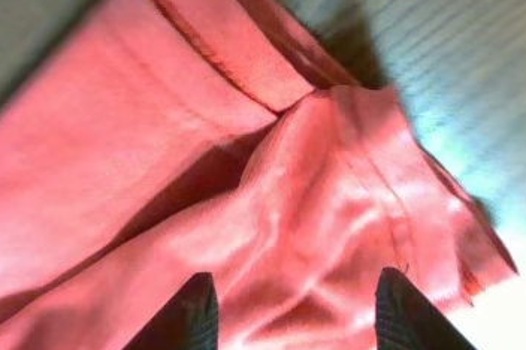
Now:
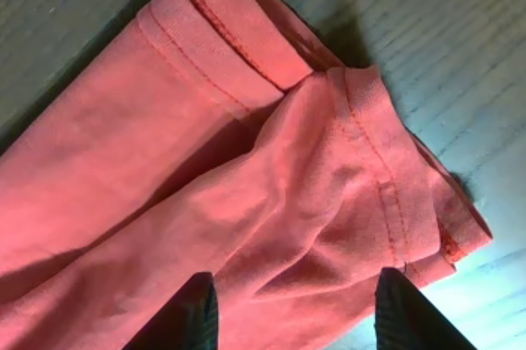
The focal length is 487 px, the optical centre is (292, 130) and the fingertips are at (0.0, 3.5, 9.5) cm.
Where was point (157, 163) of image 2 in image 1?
[123, 197]
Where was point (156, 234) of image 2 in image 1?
[123, 282]
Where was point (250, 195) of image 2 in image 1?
[236, 236]
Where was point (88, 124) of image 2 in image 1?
[34, 154]
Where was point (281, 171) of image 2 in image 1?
[273, 203]
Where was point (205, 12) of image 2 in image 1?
[175, 20]
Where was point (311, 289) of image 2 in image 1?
[308, 332]
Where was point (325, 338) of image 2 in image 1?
out of view
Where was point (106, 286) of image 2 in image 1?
[66, 338]
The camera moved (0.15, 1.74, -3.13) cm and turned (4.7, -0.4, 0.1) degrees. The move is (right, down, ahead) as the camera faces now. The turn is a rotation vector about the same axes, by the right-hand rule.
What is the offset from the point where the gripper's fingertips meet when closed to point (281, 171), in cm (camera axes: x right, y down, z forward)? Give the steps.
In image 1: (273, 203)
Lens distortion: small
With the camera's turn undone = (273, 203) rotated by (-4.7, 0.4, -0.1) degrees = (276, 244)
Shift in y = 244 − 171 = 73 px
Pixels from centre = 244 − 130 = 114 px
Depth = (focal length × move down − pixels from centre × move ahead) / shift = (487 × 1.74 − 114 × (-3.13)) / 73 = (847.38 − (-356.82)) / 73 = 1204.2 / 73 = 16.5 cm
Right of the camera = (x − centre x) × depth / focal length = (281 − 292) × 16.5 / 487 = -0.4 cm
Down from the camera = (y − centre y) × depth / focal length = (171 − 130) × 16.5 / 487 = 1.4 cm
From the fingertips = (right, down, depth) − fingertips = (-0.4, 1.4, 16.5) − (0.0, 3.5, 9.5) = (-0.4, -2.1, 7.0) cm
Would closing now pinch that exact spot? no
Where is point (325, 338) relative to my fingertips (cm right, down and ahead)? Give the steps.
In image 1: out of view, so can't triangulate
Depth by eye ≈ 21.1 cm
Right of the camera = (x − centre x) × depth / focal length = (325 − 292) × 21.1 / 487 = 1.4 cm
Down from the camera = (y − centre y) × depth / focal length = (338 − 130) × 21.1 / 487 = 9.0 cm
From the fingertips = (right, down, depth) − fingertips = (1.4, 9.0, 21.1) − (0.0, 3.5, 9.5) = (1.4, 5.5, 11.6) cm
Would closing now pinch that exact spot? no
